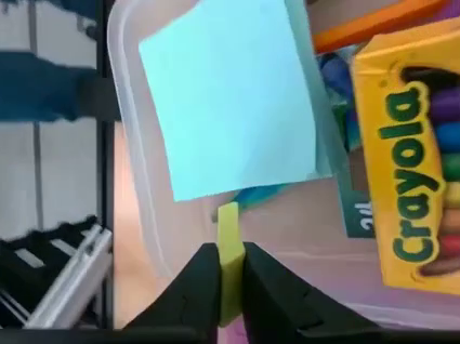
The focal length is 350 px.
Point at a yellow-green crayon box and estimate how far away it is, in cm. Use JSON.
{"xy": [446, 71], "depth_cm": 7.8}
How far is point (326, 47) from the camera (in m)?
0.125
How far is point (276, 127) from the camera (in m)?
0.130
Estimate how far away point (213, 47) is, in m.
0.140
